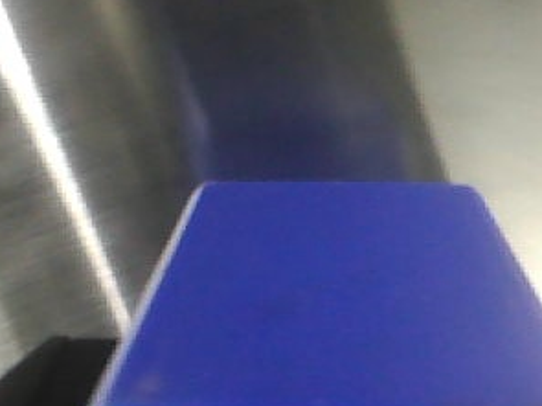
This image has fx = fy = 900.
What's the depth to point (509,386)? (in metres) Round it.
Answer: 0.07m or so.
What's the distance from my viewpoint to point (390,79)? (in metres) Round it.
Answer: About 0.16m.
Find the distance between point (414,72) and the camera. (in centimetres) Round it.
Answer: The camera is 16cm from point (414,72).
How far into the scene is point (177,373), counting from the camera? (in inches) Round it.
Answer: 3in from the camera.
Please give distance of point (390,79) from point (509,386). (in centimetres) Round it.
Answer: Around 9cm.
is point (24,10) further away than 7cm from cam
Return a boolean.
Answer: true
